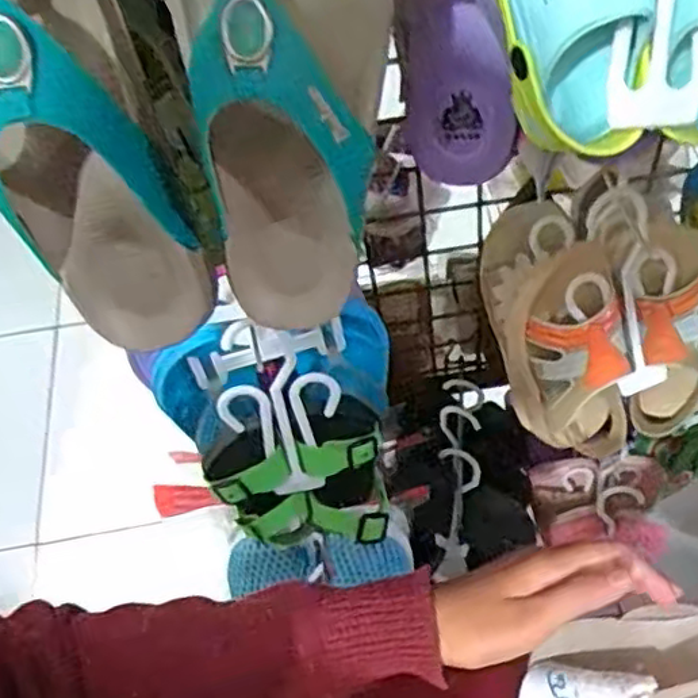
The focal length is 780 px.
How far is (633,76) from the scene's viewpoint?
1.050 ft

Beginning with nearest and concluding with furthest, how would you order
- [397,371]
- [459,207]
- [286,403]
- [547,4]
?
[547,4], [286,403], [459,207], [397,371]

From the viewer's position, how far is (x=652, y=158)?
643mm

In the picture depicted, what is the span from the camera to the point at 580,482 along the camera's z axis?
830mm

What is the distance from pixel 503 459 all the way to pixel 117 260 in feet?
1.945

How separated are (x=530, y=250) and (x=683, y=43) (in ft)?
1.071

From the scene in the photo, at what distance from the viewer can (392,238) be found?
0.695m

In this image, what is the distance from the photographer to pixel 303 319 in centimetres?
40.1

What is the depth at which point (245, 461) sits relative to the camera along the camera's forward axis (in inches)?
22.92

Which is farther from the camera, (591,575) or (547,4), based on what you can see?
(591,575)

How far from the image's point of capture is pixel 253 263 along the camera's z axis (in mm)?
392

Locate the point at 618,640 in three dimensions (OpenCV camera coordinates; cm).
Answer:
(15.5, 16.8, 42.4)

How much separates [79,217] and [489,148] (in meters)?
0.226

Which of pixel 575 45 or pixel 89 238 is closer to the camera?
pixel 575 45

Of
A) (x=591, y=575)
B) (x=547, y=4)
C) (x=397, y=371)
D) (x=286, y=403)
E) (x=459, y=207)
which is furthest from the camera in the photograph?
(x=397, y=371)

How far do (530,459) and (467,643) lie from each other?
0.525 metres

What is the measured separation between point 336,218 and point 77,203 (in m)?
0.113

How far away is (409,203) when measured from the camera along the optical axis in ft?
2.171

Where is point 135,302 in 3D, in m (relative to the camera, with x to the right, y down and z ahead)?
(-0.101, -0.021, 0.392)

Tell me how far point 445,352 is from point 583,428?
217 mm

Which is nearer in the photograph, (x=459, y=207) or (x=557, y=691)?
(x=557, y=691)

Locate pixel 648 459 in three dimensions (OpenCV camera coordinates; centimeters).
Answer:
(33.3, 12.2, 82.7)

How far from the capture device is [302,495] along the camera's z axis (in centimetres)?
60.4
